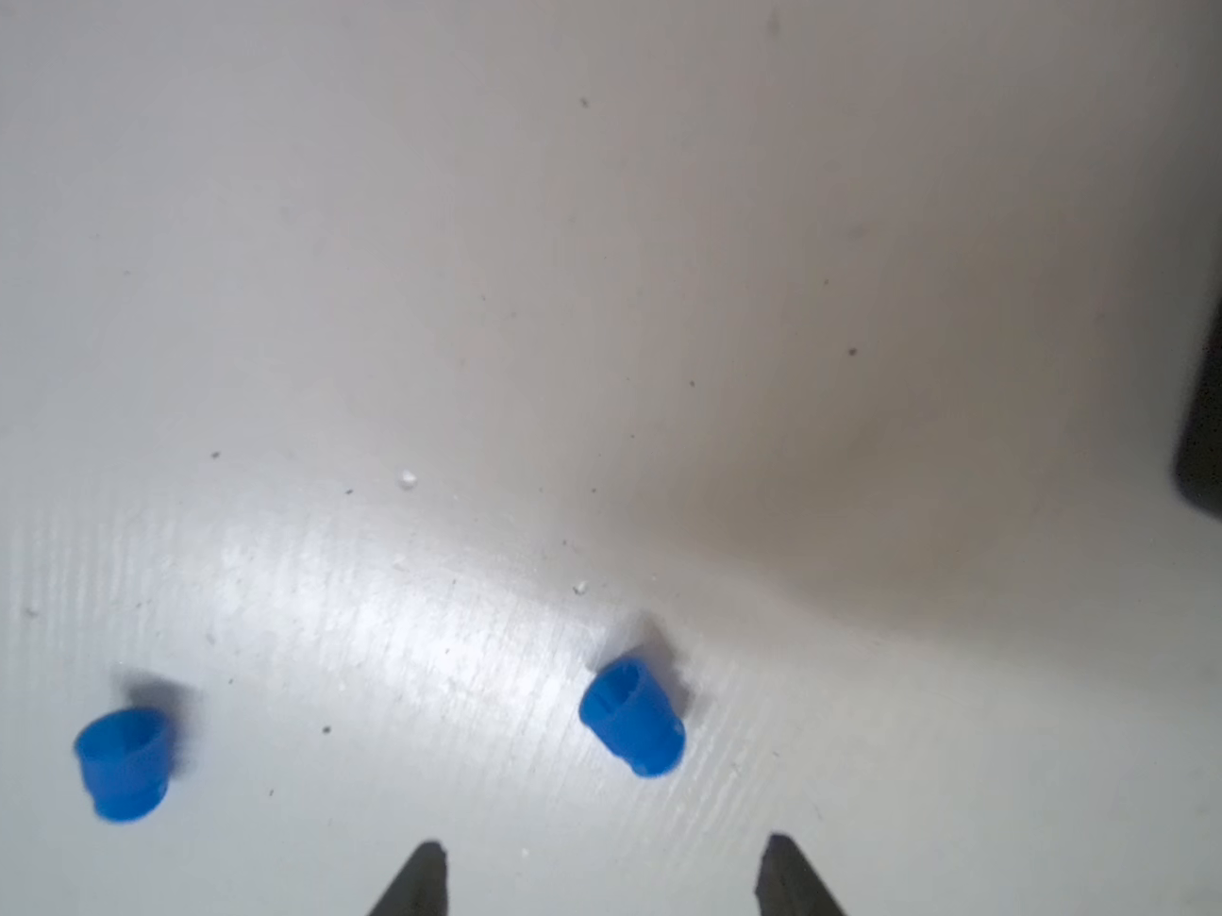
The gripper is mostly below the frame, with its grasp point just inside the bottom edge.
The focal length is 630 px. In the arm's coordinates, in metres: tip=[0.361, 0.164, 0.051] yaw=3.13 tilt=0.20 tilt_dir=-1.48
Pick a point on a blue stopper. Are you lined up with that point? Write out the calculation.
Blue stopper: pixel (628, 713)
Spot straight below the gripper: (597, 738)
Gap right in the picture ≈ 0.006 m
Gap up in the picture ≈ 0.006 m
Picture right, in the arm's axes = (cos(yaw), sin(yaw)) = (cos(3.13), sin(3.13)) = (-1.000, 0.012)
Picture up, in the arm's axes = (-sin(yaw), cos(yaw)) = (-0.012, -1.000)
Move = gap right · picture right + gap up · picture up = 0.006 · (-1.000, 0.012) + 0.006 · (-0.012, -1.000) = (-0.006, -0.006) m
Goal = tip + move = (0.361, 0.164) + (-0.006, -0.006) = (0.355, 0.158) m
Length of the move = √((-0.006)² + (-0.006)²) = 0.008 m
Lined up (within 0.02 m)? 0.008 < 0.02, so yes
